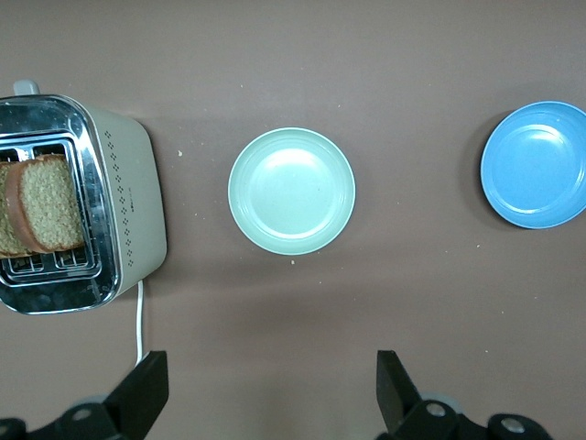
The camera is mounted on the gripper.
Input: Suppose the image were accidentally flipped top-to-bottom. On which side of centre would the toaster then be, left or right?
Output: Left
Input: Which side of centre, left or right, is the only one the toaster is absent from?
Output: Right
